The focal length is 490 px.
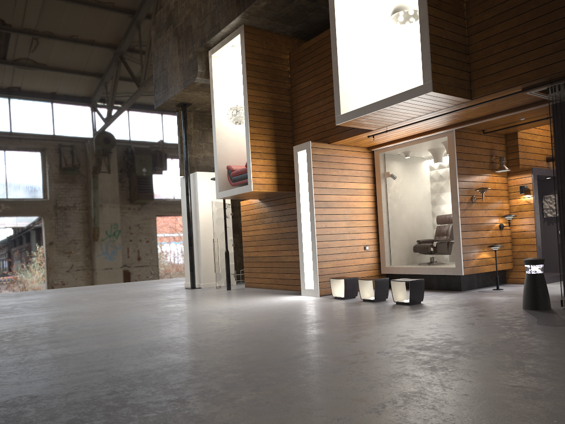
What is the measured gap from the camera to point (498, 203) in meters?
9.81

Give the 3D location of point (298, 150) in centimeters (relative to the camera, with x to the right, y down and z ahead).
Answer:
(32, -175, 1000)

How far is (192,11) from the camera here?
11.6 meters

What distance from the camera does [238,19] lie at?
10.1m

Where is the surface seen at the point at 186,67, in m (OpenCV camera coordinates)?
(-2.35, -4.16, 12.00)

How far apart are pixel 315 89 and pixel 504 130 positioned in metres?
3.85

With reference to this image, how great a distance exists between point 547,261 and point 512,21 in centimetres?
588

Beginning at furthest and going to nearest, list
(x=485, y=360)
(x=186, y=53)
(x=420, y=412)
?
(x=186, y=53), (x=485, y=360), (x=420, y=412)

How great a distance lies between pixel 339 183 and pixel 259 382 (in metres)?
6.78

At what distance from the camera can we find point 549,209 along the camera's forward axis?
1058 cm

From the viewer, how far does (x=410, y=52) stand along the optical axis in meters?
9.17

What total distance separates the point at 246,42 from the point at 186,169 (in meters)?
4.28

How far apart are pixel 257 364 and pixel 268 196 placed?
7.55 meters

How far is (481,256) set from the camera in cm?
935

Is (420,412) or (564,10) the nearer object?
(420,412)

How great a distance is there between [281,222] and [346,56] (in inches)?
166

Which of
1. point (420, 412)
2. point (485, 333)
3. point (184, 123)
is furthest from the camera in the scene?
point (184, 123)

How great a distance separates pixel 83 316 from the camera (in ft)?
28.1

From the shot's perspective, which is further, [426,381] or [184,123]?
[184,123]

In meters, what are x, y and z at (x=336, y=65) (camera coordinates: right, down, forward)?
(0.92, -2.91, 8.33)

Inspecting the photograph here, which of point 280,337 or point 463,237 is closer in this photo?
point 280,337

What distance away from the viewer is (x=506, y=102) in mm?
7538

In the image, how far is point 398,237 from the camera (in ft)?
35.3
